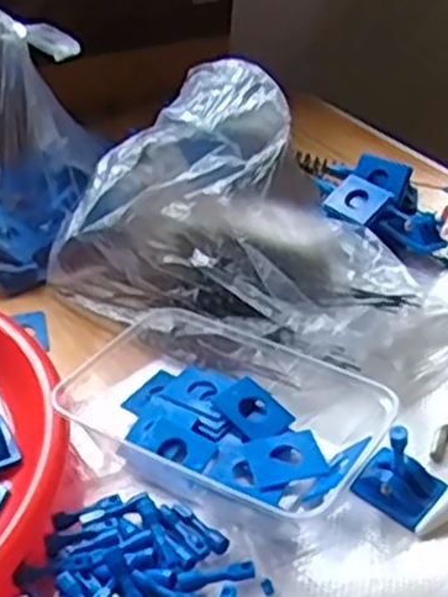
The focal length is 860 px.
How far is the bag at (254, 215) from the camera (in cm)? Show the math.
Opposite edges: (124, 139), (356, 369)
Physical size: about 21.1 cm
Size in the image = sqrt((356 - 124)^2 + (369 - 139)^2) = 327 px
Distance from the camera = focal length * physical size / size in the image = 860 * 21.1 / 327 = 55.5 cm
